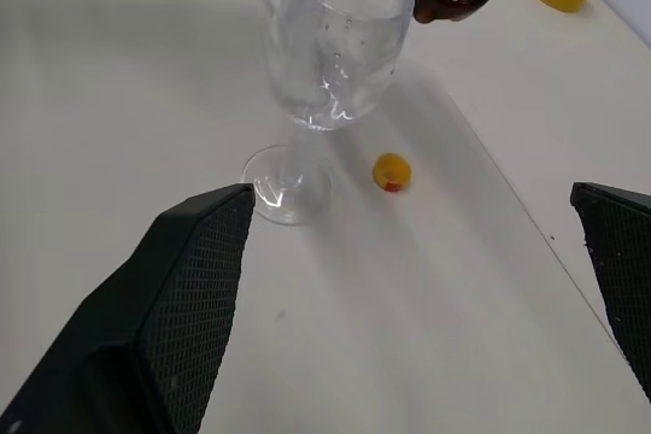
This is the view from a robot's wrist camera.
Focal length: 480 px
Teleop here, how wide is the small yellow cap so I can set the jaws (cm)? Format: JSON
=> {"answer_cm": 3.1}
